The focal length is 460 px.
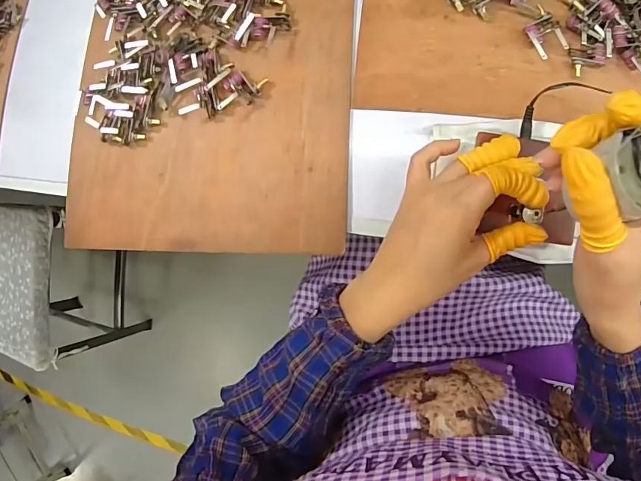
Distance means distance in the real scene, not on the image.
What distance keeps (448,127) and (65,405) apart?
164.1cm

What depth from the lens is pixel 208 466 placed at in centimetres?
30.5

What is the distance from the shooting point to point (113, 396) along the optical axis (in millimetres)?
1415

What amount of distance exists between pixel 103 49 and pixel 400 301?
1.293 ft

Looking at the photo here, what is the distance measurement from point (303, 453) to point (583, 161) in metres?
0.305

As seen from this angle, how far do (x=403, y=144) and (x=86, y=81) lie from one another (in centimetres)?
34.3

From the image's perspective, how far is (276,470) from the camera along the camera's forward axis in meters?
0.349

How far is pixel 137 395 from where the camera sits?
141.5 centimetres

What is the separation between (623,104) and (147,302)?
1342 millimetres

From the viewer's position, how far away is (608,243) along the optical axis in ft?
0.573

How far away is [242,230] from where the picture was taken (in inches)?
15.42

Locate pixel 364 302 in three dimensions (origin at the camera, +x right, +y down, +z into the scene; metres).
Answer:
(0.030, 0.042, 0.312)

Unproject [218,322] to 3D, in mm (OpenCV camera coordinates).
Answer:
(-314, 243, 1363)

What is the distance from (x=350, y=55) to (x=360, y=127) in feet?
0.216

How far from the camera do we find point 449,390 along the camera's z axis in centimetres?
35.4

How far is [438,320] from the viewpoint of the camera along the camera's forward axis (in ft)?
1.406

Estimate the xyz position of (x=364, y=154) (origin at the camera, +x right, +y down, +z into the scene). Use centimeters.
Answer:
(3.6, -7.2, 38.2)

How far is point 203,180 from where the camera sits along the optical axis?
406 mm
